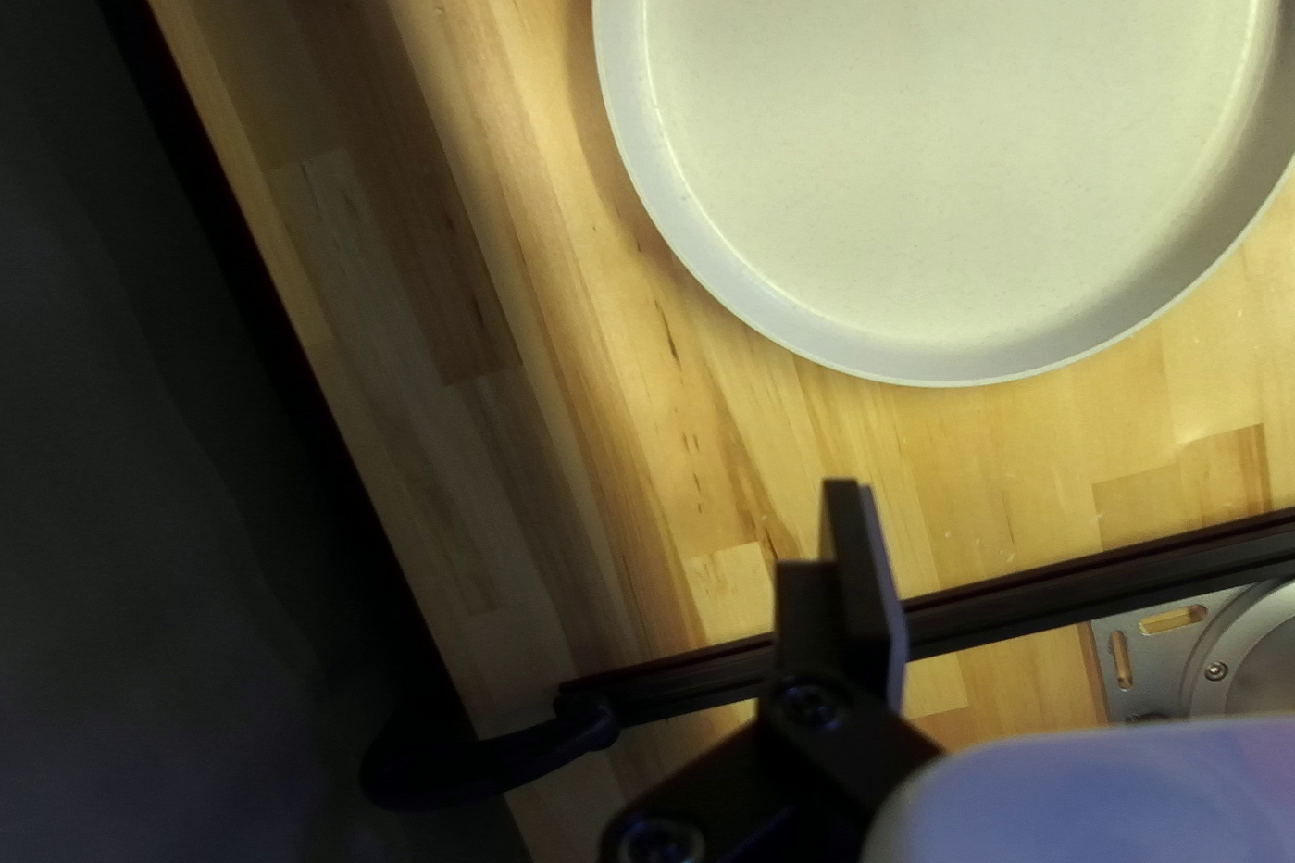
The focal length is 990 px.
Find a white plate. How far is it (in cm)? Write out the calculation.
Location: (951, 179)
Edge pixels: (639, 192), (1272, 192)
Span in the image = 1272 - 639 = 633 px
Physical span ≈ 22.5 cm
Depth = focal length · physical span / span in the image = 990 · 22.5 / 633 = 35.2 cm
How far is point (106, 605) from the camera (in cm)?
38.2
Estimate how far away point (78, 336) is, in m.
0.408
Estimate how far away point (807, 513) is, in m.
0.414
